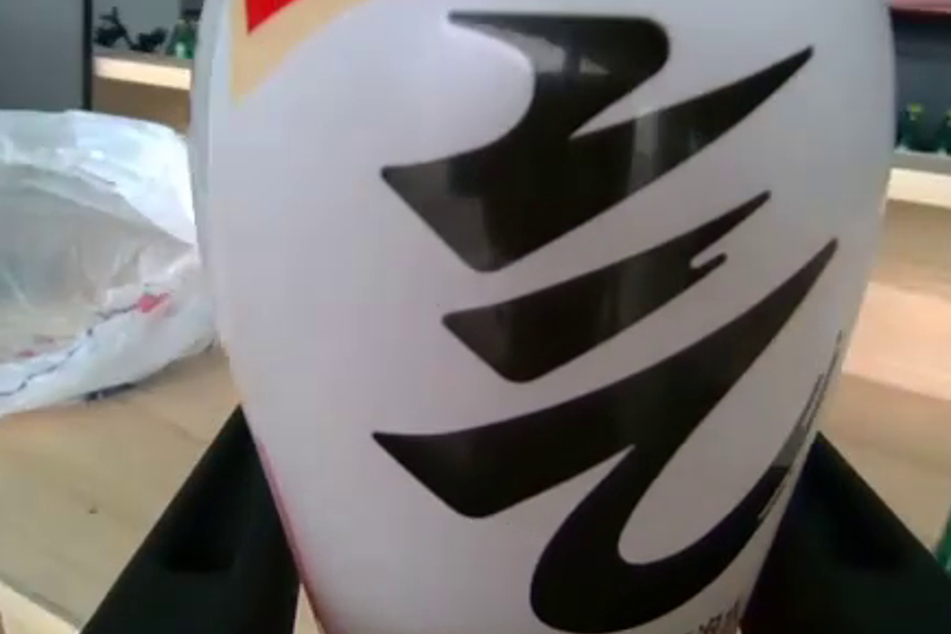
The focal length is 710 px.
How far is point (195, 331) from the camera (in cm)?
46.0
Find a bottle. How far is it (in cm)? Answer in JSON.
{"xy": [512, 283], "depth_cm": 5.7}
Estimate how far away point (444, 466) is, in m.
0.065
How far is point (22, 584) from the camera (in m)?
0.300
